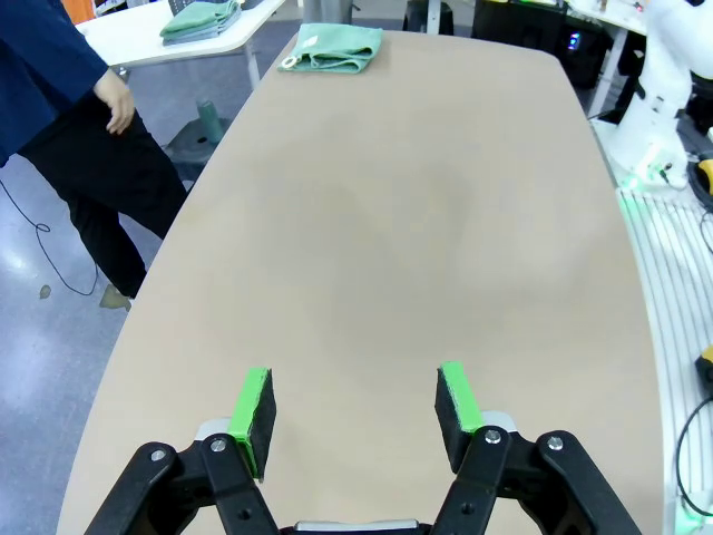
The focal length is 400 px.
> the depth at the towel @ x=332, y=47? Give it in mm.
approximately 685 mm
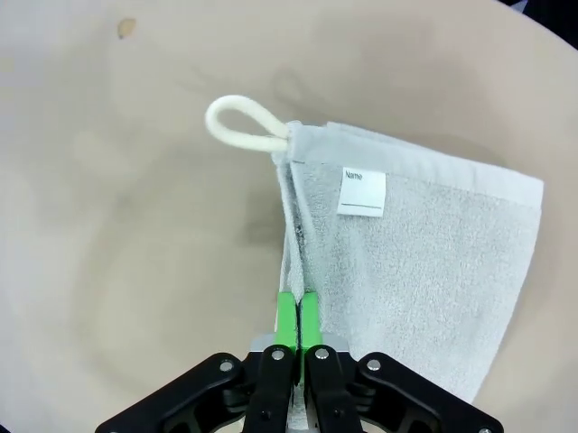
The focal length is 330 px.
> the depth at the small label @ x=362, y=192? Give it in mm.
approximately 172 mm
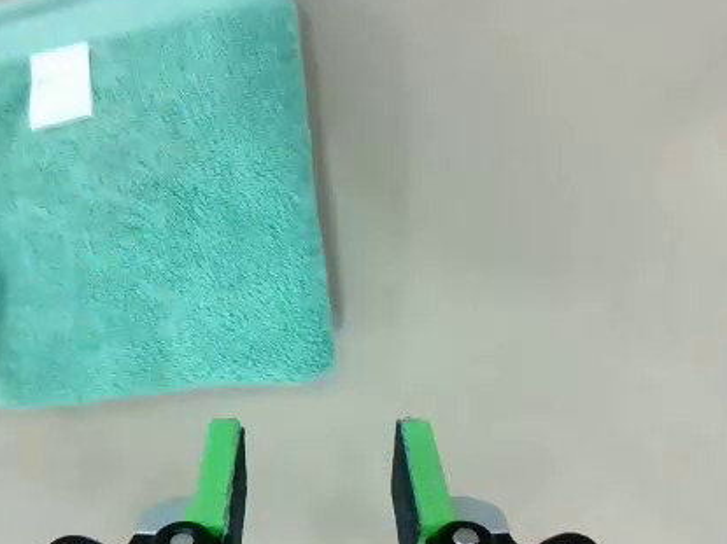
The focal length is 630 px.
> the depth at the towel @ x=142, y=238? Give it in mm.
approximately 250 mm
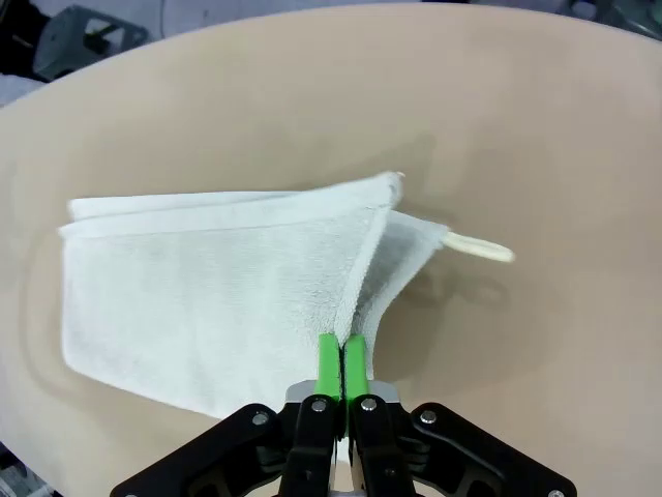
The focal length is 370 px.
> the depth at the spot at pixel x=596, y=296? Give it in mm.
approximately 199 mm
